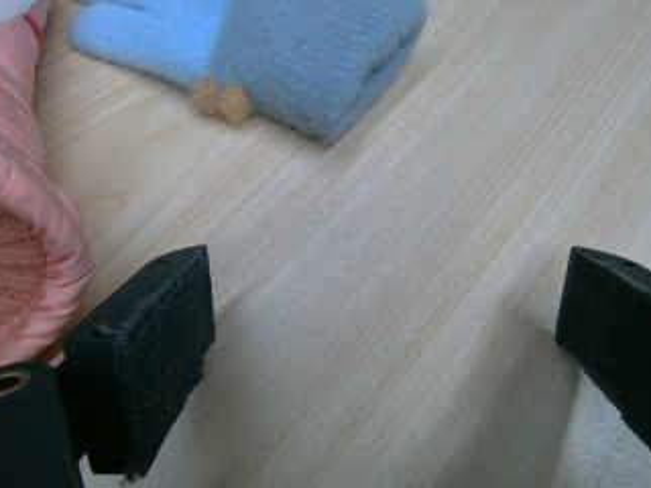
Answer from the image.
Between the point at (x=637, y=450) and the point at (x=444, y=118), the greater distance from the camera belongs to the point at (x=444, y=118).
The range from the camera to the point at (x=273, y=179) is 4.9 in.
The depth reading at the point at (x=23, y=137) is 4.0 in.
